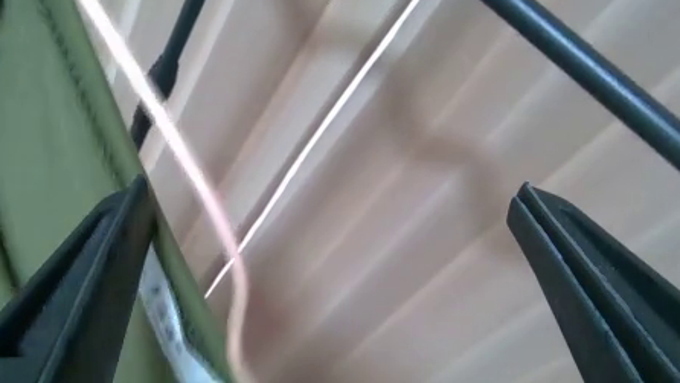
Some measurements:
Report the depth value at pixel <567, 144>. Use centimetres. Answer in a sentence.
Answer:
Looking through the camera, pixel <567, 144> is about 53.2 centimetres away.
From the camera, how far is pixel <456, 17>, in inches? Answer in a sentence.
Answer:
The z-distance from the camera to pixel <456, 17> is 20.6 inches.
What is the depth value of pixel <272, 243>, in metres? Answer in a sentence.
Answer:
The range from the camera to pixel <272, 243> is 0.783 metres.
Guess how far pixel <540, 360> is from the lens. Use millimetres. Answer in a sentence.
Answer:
The camera is separated from pixel <540, 360> by 663 millimetres.
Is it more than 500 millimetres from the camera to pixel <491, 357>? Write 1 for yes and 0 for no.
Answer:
1
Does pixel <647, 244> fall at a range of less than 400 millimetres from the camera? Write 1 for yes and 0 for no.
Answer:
0
